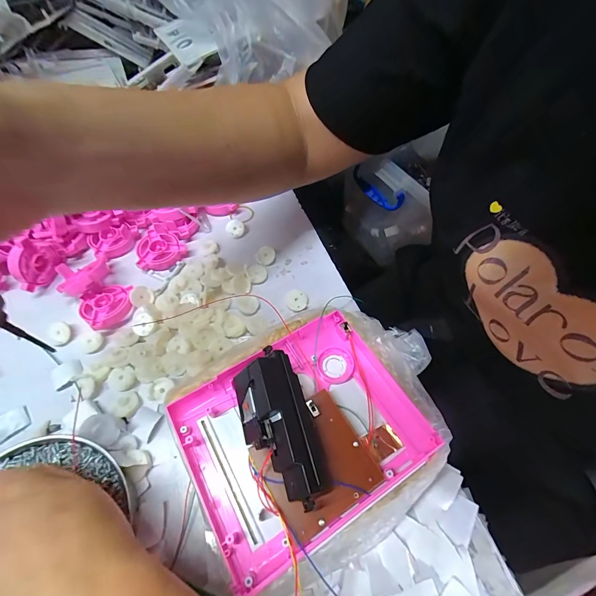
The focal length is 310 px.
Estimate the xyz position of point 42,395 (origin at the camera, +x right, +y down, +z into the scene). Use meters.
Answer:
(-0.231, 0.088, 0.282)

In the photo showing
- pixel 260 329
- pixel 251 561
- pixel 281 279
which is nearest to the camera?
pixel 251 561

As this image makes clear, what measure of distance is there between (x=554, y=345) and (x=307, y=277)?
0.743 feet

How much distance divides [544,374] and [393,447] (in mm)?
113

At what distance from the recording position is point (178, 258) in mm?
363

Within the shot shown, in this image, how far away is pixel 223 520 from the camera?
21.2cm

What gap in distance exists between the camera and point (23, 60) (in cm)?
45.1

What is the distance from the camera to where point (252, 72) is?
38.7 centimetres

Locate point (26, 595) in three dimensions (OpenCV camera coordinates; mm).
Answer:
(-124, 136, 142)

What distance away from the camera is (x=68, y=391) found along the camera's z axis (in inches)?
11.15

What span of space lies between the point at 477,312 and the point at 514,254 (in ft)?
0.19

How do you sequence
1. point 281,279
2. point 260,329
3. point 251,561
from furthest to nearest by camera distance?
point 281,279
point 260,329
point 251,561

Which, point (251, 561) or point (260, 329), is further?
point (260, 329)

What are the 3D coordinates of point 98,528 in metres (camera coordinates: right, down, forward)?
(-0.106, 0.122, 0.165)

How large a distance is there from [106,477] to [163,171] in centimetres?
23.1

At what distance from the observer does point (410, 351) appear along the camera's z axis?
0.909 feet

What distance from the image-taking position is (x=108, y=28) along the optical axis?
496 millimetres

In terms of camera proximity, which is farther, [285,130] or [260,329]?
[260,329]

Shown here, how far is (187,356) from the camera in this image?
291mm

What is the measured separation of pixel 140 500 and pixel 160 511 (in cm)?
1.7

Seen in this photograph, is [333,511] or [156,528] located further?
[156,528]

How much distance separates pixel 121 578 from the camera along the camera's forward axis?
0.14 metres

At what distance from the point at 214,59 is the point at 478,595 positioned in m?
0.56
